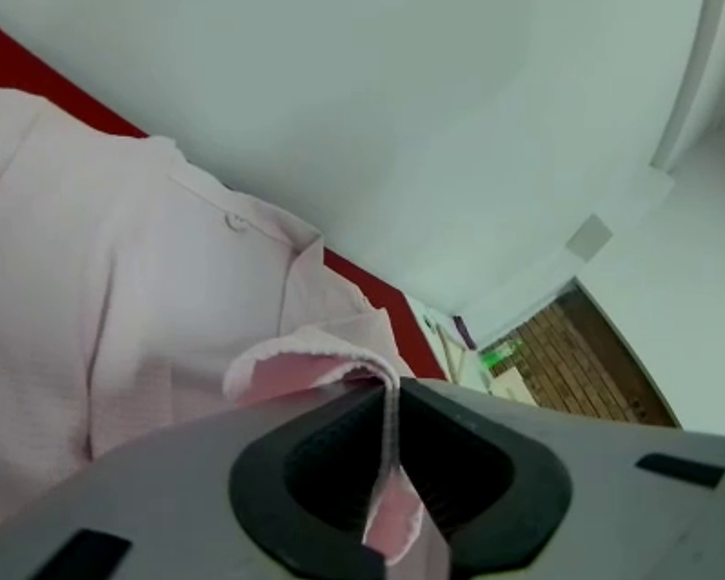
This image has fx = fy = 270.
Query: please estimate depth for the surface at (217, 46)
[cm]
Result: 19.2
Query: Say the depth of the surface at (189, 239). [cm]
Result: 22.6
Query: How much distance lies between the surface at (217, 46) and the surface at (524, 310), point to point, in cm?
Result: 147.7
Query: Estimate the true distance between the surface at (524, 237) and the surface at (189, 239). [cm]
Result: 99.5
